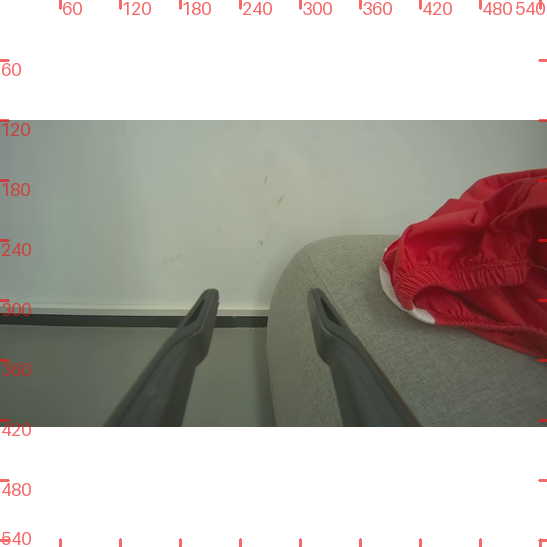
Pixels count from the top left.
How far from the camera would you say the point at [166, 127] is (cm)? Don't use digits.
thirty-six centimetres
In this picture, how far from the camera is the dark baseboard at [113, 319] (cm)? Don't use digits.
fifty-three centimetres
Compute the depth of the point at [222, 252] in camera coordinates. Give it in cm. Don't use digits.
forty-eight centimetres
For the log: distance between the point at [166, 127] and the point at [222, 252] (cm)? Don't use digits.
twenty-three centimetres
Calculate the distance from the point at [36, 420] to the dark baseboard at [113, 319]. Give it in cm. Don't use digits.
twenty-four centimetres
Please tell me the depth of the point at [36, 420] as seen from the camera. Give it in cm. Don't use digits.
thirty-four centimetres
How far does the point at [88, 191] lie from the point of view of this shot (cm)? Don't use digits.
thirty-nine centimetres
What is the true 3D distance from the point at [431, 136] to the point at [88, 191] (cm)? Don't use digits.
sixty-two centimetres
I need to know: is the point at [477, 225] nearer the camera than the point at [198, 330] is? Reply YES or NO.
NO
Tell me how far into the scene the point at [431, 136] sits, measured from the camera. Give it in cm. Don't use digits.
forty-one centimetres
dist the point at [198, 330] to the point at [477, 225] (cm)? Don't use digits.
twenty centimetres
